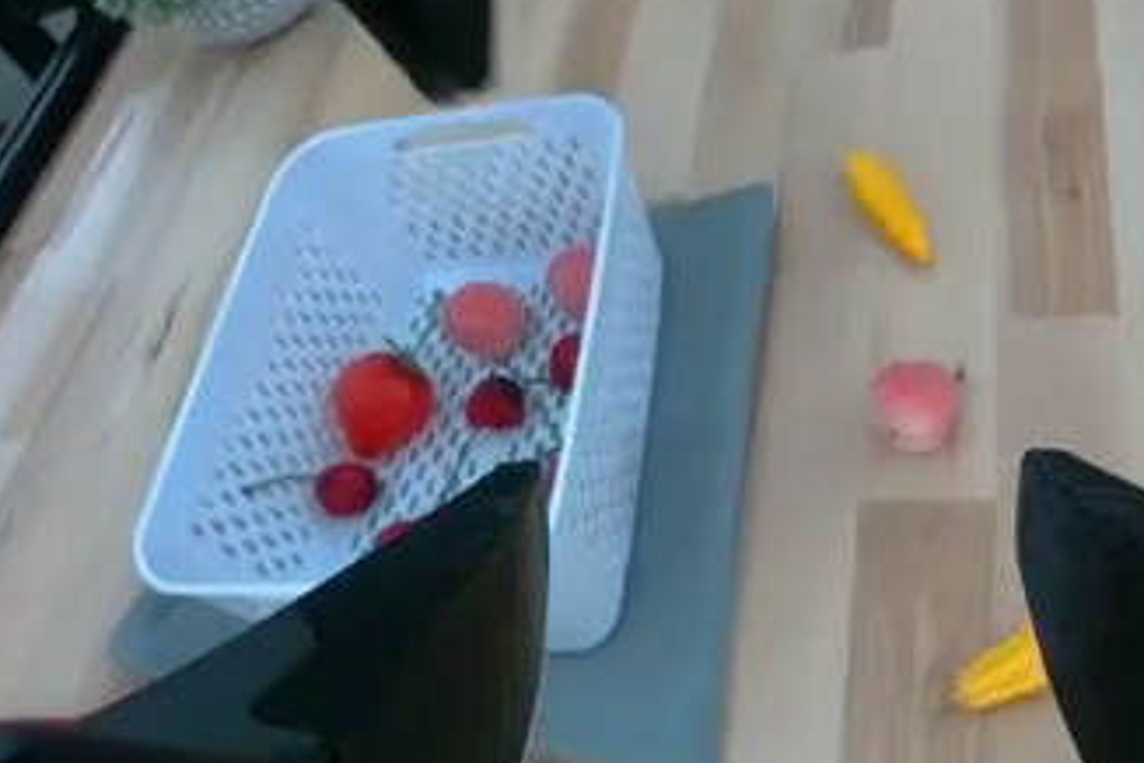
Does the strawberry @ (386, 397) fit in 2 cm of space side to side? Yes or no? No
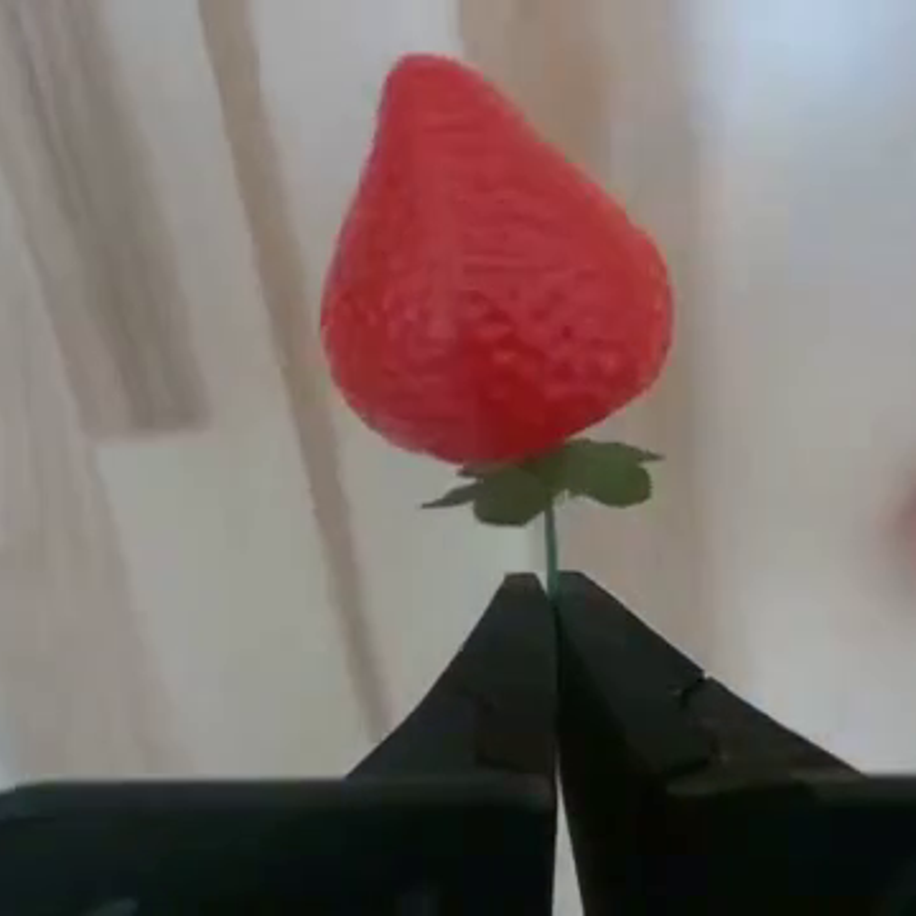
Does the red fruit @ (499, 293) fit in 7 cm of space side to side? Yes or no? Yes
